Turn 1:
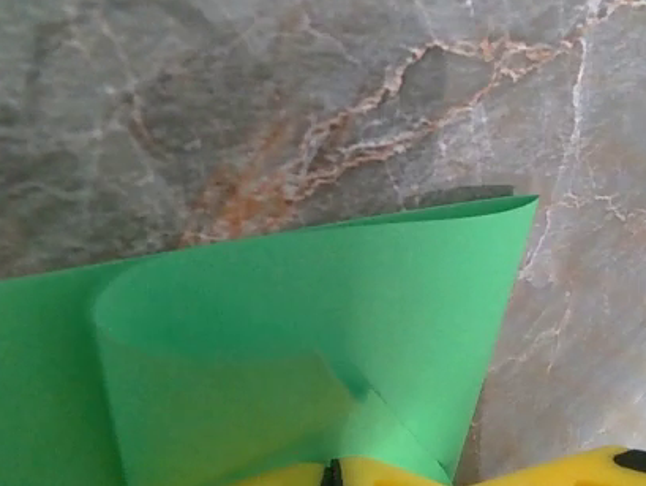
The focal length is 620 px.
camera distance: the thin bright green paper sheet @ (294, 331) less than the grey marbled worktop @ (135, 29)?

No

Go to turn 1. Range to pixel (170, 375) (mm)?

65 millimetres

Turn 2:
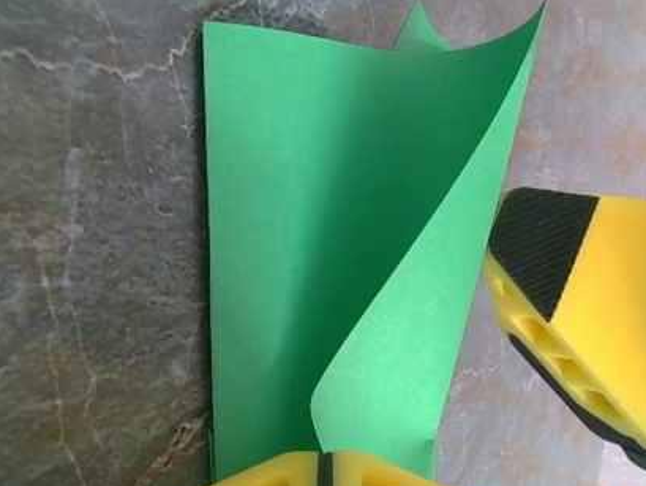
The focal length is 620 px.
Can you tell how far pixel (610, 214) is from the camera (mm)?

134 millimetres

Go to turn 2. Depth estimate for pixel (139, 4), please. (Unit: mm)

71 millimetres

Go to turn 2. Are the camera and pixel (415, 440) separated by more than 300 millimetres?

No

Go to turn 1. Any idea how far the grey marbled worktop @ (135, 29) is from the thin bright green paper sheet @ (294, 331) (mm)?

39 millimetres

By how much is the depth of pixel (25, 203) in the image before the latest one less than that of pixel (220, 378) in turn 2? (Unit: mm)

40 millimetres

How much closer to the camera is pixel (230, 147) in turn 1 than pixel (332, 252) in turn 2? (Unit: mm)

38 millimetres

